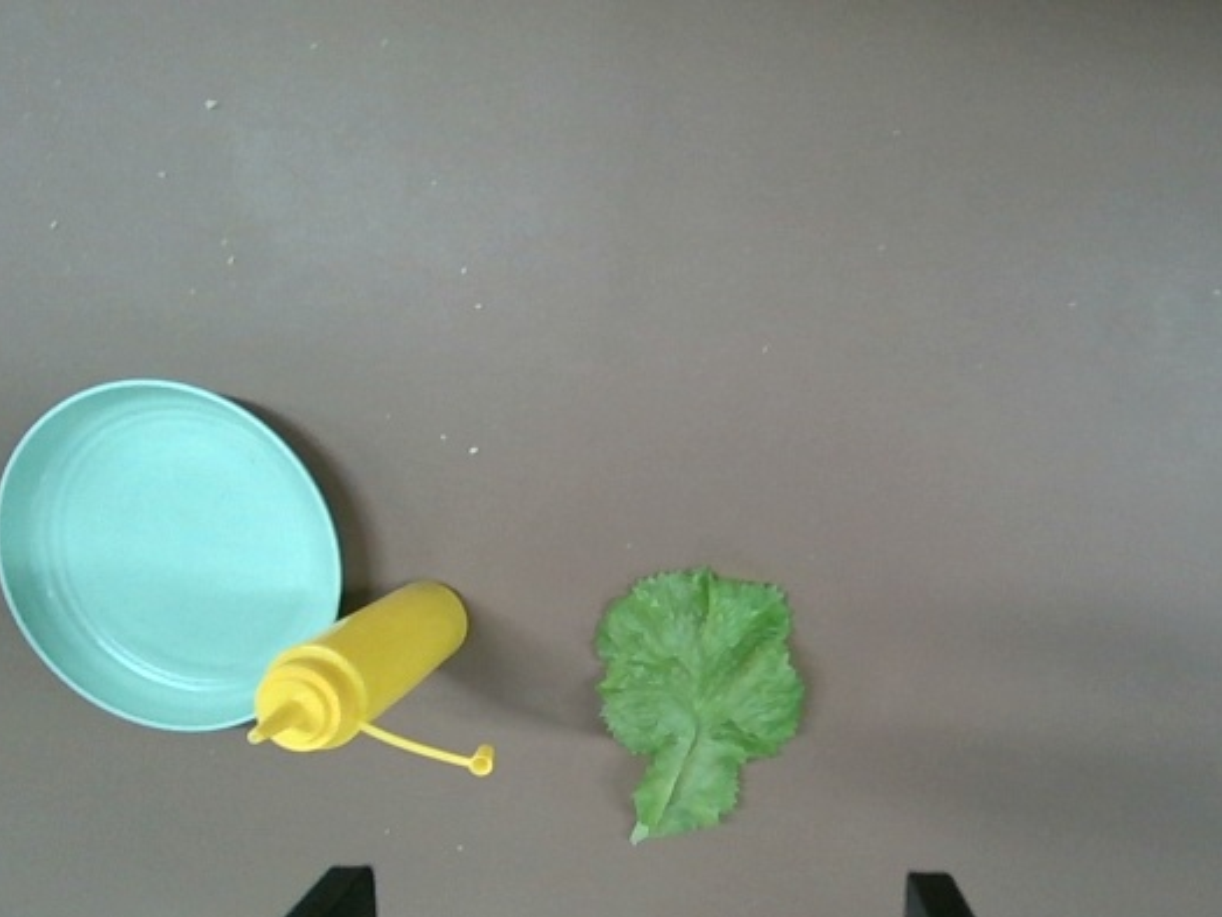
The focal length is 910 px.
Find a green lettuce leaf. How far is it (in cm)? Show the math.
Location: (705, 694)
Opposite edges: (678, 573), (726, 813)
Apparent span = sqrt((726 - 678)^2 + (813 - 573)^2) = 245 px
Real span: about 14.4 cm
Depth = focal length * real span / apparent span = 910 * 14.4 / 245 = 53.5 cm
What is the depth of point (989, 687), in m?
0.508
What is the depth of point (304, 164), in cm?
47.5
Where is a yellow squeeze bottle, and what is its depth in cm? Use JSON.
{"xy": [325, 687], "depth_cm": 37.4}
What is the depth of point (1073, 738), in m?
0.511
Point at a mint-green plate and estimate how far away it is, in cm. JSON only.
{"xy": [166, 542], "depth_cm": 51.6}
